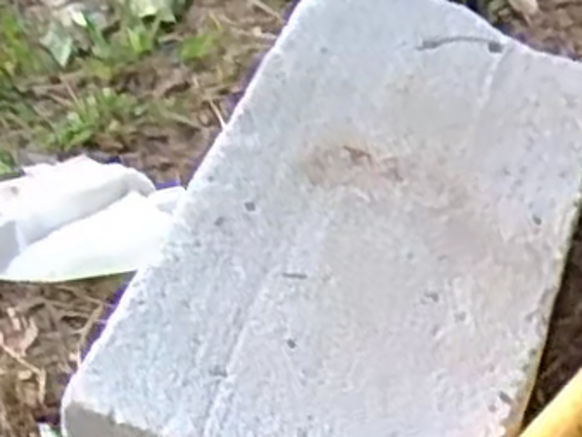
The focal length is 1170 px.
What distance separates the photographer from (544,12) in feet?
3.04

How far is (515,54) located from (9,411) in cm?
36.4

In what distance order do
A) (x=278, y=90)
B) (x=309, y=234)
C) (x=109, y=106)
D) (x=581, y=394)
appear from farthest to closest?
(x=109, y=106) → (x=278, y=90) → (x=309, y=234) → (x=581, y=394)

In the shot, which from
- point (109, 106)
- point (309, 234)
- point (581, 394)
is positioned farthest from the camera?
point (109, 106)

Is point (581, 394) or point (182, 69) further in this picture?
point (182, 69)

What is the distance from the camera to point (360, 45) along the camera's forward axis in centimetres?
70.2

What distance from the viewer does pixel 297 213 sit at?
2.004 ft

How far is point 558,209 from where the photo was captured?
634 millimetres

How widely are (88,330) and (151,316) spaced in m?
0.12

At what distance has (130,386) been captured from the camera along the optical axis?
526 mm

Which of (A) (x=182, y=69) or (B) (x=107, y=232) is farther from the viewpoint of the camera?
(A) (x=182, y=69)

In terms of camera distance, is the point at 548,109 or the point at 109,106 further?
the point at 109,106

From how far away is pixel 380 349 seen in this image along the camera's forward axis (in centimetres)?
56.0

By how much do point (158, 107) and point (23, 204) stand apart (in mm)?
138

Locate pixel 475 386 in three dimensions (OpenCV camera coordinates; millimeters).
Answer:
(86, 78, 552)

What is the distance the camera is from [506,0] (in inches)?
36.14

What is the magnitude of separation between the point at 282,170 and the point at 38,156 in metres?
0.20

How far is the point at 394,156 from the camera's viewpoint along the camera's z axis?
64.7cm

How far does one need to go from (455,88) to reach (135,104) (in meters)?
0.23

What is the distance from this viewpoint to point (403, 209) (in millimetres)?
622

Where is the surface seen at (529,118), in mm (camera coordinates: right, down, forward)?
(136, -57, 679)

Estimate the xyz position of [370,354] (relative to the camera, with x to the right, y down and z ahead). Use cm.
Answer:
(3.7, 6.5, 55.7)

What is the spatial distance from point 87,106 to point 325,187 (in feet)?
0.75
